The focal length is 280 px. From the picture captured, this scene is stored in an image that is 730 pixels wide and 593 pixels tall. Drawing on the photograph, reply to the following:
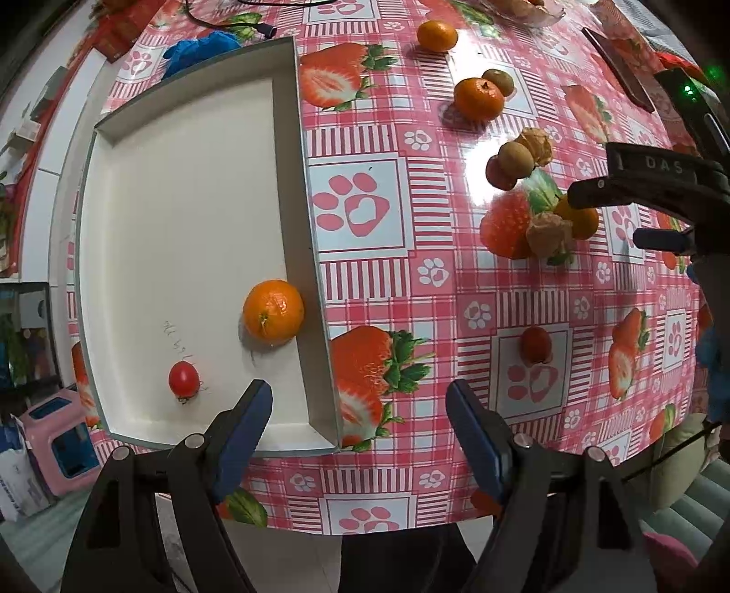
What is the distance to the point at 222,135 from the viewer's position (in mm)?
167

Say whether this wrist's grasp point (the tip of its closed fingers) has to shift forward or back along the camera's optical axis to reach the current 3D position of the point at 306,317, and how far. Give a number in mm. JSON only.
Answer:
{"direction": "forward", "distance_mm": 38}

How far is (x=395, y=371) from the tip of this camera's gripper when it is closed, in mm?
53

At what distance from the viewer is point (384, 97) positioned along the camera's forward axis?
0.166m

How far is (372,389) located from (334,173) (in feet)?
0.479

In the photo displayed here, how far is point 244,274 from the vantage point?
17.3cm

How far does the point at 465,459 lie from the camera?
0.588 feet

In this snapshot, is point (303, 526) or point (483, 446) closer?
point (483, 446)

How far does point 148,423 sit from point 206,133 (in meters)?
0.249

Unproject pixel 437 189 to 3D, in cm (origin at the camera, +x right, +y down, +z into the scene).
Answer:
(5.2, -8.1, 16.9)

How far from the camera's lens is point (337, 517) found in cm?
18.4

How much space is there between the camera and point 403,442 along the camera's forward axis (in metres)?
0.180

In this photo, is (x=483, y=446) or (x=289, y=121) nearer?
(x=483, y=446)

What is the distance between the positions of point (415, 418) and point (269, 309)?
0.118m

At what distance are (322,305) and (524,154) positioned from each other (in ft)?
0.550

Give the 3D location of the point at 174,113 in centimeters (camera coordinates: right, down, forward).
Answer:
(-16.6, -17.8, 16.4)

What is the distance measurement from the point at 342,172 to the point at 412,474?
0.220 meters

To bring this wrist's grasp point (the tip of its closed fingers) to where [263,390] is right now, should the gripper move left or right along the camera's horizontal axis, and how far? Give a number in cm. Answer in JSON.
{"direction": "left", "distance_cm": 3.6}

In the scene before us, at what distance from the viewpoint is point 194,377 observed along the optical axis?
0.548ft

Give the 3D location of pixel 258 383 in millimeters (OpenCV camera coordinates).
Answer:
(-39, 28, 101)

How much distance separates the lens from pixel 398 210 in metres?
0.171

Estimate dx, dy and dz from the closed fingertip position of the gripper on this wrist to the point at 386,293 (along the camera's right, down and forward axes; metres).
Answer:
(0.018, -0.046, 0.044)

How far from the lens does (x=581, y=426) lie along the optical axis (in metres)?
0.175

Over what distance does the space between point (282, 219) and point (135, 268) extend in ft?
0.444

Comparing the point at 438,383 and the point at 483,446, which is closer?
the point at 483,446
